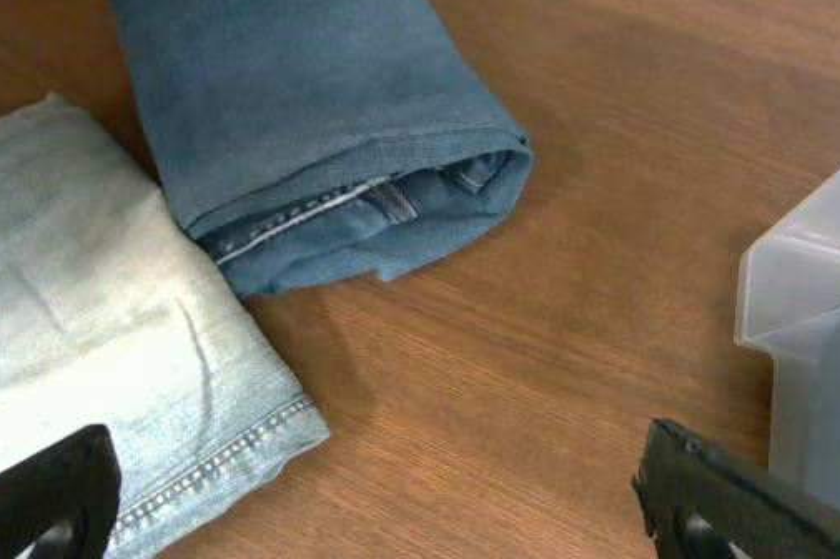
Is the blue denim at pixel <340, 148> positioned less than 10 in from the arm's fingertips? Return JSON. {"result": true}
